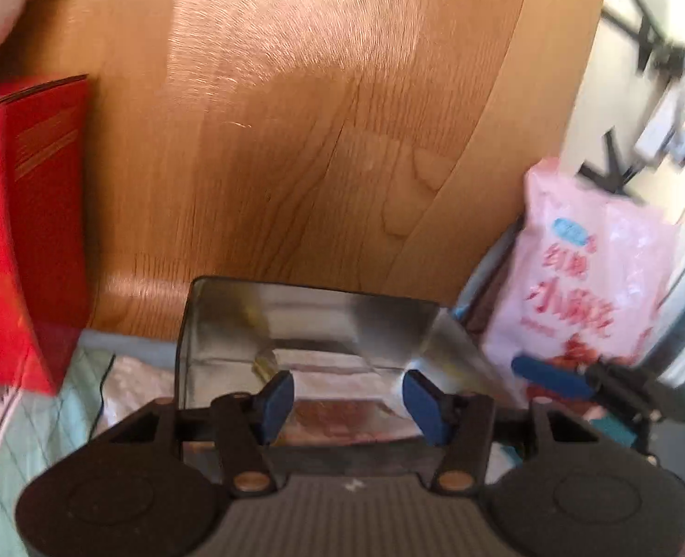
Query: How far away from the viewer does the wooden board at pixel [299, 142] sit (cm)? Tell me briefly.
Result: 21.4 cm or so.
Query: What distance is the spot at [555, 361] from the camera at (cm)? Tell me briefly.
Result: Estimated at 24.5 cm.
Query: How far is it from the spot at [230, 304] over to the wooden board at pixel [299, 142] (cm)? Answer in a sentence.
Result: I get 11.7 cm.
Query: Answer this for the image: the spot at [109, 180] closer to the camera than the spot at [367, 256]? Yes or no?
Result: Yes
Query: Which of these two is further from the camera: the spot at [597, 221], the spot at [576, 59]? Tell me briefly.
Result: the spot at [597, 221]
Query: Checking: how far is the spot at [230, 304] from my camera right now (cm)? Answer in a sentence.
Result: I'd say 22.4 cm.
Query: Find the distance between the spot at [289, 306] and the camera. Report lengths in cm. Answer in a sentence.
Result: That's 24.5 cm.
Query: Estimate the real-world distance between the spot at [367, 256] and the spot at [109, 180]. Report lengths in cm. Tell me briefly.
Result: approx 21.4 cm
